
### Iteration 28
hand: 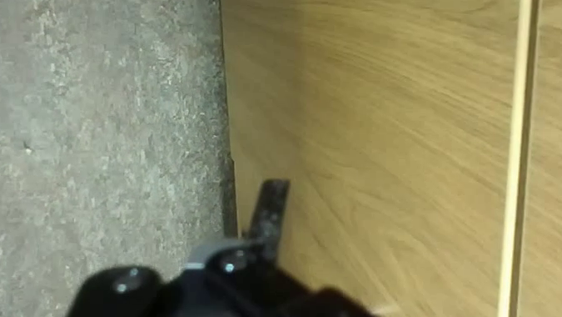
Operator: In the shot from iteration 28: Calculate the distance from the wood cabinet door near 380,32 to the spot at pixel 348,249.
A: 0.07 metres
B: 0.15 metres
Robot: B: 0.15 metres
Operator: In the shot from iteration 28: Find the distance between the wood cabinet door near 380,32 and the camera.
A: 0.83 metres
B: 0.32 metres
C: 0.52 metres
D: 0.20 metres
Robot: B: 0.32 metres

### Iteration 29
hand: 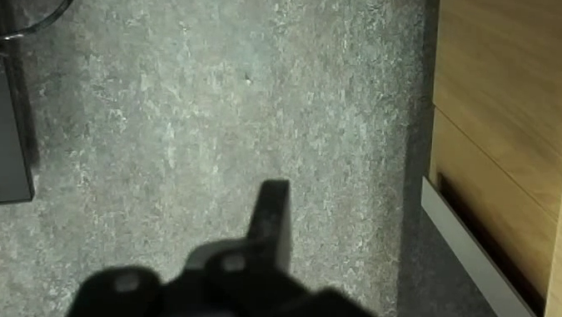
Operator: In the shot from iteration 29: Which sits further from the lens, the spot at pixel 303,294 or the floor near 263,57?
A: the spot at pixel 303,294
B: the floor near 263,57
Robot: B: the floor near 263,57

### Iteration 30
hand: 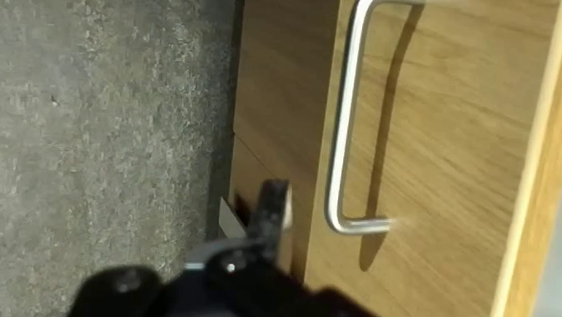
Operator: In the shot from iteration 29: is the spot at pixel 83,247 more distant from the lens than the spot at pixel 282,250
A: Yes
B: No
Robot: A: Yes
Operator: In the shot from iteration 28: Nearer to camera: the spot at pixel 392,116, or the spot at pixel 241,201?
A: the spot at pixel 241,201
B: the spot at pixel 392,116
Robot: B: the spot at pixel 392,116
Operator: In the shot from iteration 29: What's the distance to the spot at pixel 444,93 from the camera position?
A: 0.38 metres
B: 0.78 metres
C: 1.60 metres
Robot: B: 0.78 metres
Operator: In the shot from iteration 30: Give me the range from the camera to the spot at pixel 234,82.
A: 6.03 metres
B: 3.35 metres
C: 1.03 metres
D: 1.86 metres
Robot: C: 1.03 metres
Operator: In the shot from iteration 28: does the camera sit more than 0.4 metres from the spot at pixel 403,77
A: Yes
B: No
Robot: B: No
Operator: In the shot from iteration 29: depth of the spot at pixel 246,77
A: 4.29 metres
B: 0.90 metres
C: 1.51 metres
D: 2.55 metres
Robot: B: 0.90 metres
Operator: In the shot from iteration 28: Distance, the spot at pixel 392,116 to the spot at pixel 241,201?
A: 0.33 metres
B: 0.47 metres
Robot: B: 0.47 metres
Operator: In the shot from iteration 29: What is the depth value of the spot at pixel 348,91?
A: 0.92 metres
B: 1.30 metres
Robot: A: 0.92 metres
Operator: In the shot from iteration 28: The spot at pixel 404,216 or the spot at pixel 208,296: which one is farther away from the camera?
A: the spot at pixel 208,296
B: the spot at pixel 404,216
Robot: B: the spot at pixel 404,216
